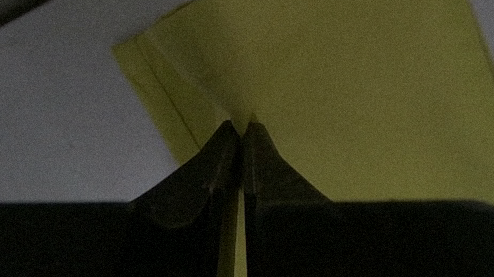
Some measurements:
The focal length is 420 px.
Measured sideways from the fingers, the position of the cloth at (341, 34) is 5 centimeters to the right.
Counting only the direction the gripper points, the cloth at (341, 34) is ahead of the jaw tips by 8 centimeters.
